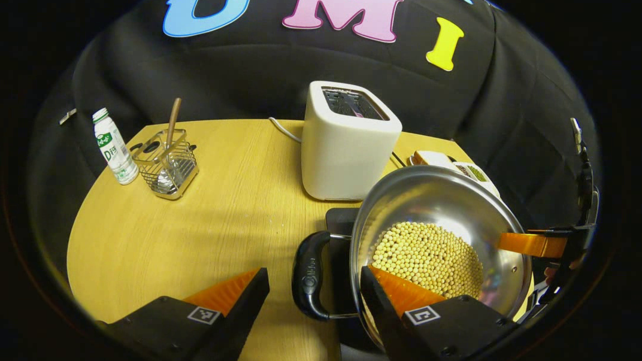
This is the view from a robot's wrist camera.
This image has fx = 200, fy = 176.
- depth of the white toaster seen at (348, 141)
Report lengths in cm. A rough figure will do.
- Around 24 centimeters.
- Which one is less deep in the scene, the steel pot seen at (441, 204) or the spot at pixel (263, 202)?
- It's the steel pot seen at (441, 204).
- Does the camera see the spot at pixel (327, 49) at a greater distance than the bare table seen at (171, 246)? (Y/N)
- Y
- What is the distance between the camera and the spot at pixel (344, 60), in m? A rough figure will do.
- Roughly 0.50 meters from the viewpoint.
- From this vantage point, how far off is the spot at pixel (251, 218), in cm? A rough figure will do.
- Roughly 30 centimeters from the viewpoint.
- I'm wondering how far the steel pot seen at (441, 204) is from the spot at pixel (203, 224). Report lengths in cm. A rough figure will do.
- They're about 37 centimeters apart.
